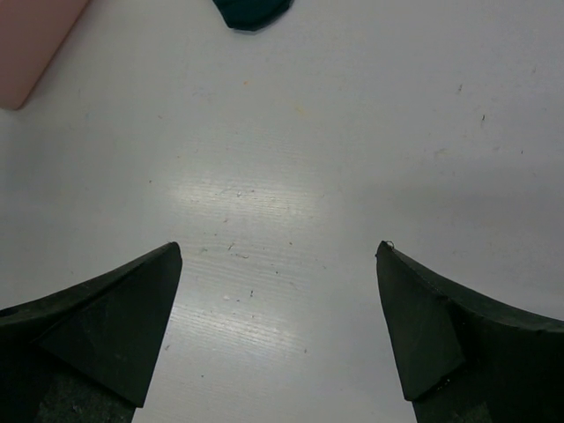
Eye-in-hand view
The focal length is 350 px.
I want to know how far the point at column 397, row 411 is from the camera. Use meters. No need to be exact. 0.30 meters
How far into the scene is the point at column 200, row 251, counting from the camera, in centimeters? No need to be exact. 36 centimeters
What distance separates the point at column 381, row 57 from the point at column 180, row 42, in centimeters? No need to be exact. 23 centimeters
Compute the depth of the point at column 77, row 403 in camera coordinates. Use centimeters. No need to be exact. 8 centimeters
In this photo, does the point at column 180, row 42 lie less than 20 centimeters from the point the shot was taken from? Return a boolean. False
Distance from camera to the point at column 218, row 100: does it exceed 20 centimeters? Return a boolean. True
